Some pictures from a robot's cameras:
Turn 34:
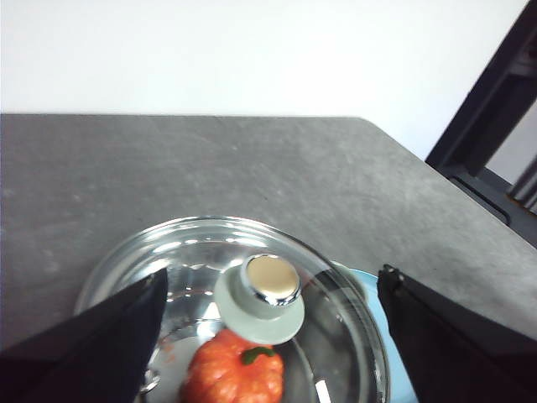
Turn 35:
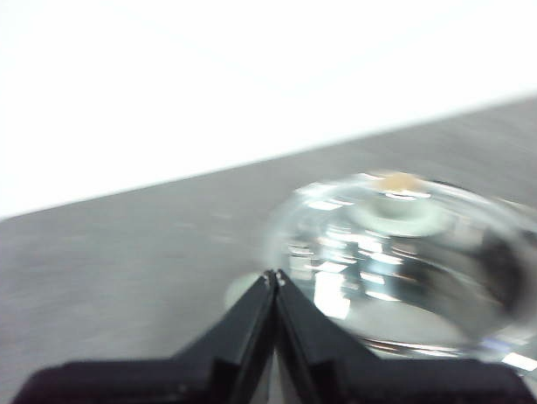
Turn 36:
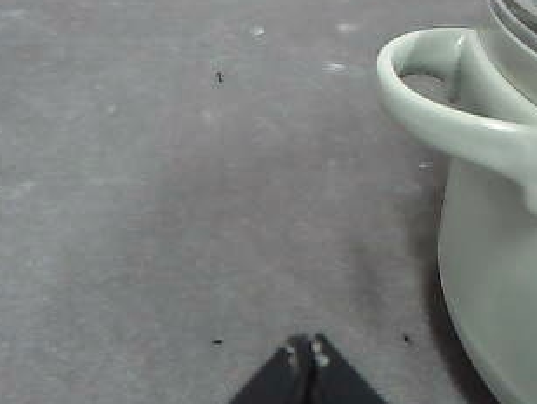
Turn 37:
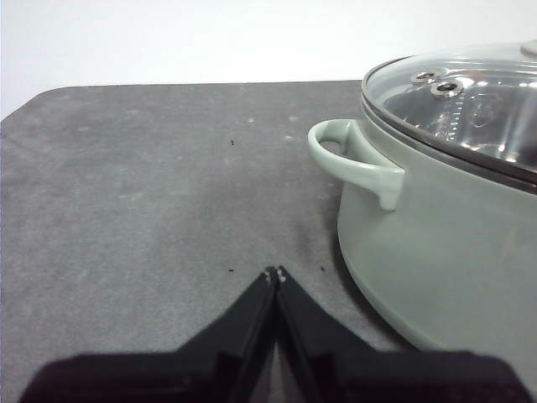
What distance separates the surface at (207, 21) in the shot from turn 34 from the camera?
718 millimeters.

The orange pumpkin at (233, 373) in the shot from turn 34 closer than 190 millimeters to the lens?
Nope.

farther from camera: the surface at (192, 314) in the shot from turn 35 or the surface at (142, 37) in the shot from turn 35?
The surface at (142, 37) in the shot from turn 35.

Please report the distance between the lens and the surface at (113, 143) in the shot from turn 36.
440 millimeters.

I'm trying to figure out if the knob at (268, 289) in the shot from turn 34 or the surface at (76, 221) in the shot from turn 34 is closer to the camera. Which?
The knob at (268, 289) in the shot from turn 34.

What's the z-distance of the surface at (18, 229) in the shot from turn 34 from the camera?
461 millimeters.

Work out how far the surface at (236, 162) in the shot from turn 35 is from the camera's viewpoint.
834 millimeters.

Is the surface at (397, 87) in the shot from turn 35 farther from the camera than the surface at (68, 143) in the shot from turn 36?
Yep.

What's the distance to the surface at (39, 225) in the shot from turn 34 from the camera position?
477 millimeters.

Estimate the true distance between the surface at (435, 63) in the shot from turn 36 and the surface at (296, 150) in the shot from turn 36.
189 millimeters.

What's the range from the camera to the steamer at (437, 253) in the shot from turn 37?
195 millimeters.

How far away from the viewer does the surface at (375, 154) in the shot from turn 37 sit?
210 millimeters.

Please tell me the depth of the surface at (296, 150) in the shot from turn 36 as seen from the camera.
428 millimeters.

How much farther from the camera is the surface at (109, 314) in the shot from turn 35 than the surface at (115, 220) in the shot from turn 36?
117 millimeters.

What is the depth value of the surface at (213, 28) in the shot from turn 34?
734 millimeters.

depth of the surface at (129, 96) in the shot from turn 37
673 millimeters.

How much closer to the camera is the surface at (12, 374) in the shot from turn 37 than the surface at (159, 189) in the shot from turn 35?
536 millimeters.

